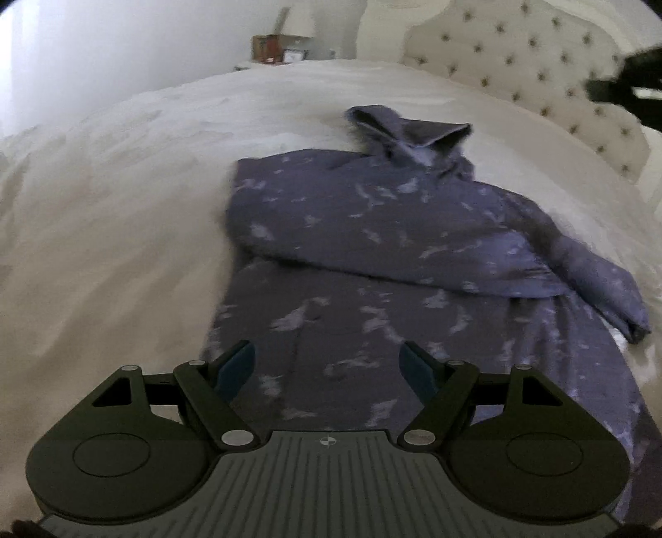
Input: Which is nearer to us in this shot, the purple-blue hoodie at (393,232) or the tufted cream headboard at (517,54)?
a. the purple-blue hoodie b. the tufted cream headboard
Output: a
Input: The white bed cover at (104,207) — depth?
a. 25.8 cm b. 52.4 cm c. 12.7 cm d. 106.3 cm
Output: a
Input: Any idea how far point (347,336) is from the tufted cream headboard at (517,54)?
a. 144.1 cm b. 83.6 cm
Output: a
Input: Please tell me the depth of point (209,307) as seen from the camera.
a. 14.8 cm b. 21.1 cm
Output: b
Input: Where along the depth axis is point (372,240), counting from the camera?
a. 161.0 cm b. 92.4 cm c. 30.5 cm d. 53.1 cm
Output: c
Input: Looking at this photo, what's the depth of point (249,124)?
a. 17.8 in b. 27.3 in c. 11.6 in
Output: a
